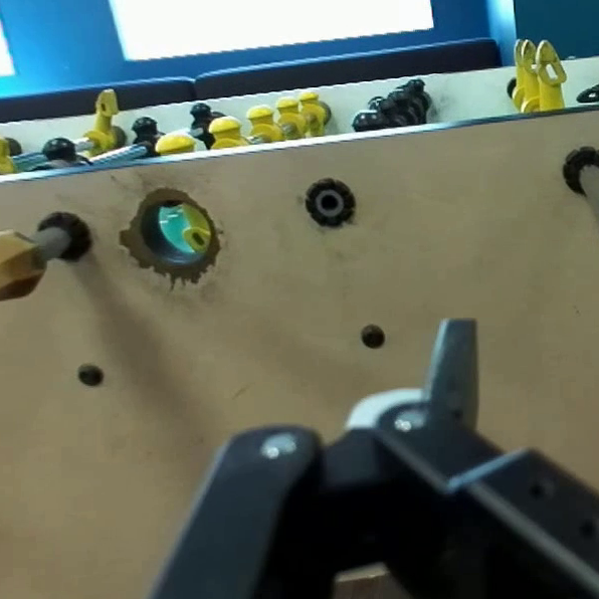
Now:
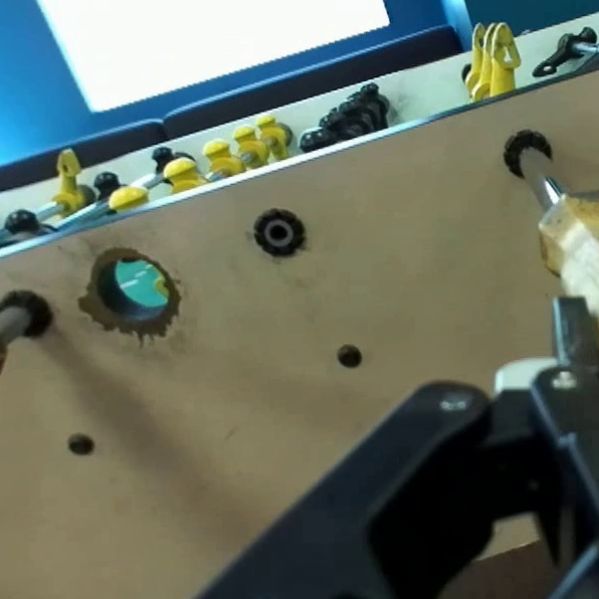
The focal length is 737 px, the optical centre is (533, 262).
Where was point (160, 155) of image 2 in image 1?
[198, 111]
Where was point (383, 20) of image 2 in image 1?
[427, 23]
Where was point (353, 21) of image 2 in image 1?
[398, 20]
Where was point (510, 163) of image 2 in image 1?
[568, 176]
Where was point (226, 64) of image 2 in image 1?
[268, 38]
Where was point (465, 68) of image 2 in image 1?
[511, 82]
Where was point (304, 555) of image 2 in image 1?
on the gripper
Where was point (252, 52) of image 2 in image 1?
[296, 31]
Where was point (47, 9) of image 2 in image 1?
out of view
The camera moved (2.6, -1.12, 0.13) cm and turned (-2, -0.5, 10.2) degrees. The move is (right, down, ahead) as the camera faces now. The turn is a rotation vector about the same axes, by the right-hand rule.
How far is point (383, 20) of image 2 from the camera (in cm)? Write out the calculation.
In image 1: (427, 23)
Lens distortion: small
Corrected for the turn = (427, 23) rotated by (2, 0.5, -10.2) degrees = (389, 17)
Parallax in x = 389 - 383 = 6 px, too small to triangulate
Estimated depth ≈ 243.4 cm
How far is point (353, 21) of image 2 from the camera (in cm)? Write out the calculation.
In image 1: (398, 20)
Lens distortion: small
Corrected for the turn = (398, 20) rotated by (2, 0.5, -10.2) degrees = (360, 19)
Parallax in x = 360 - 353 = 7 px, too small to triangulate
Estimated depth ≈ 242.5 cm
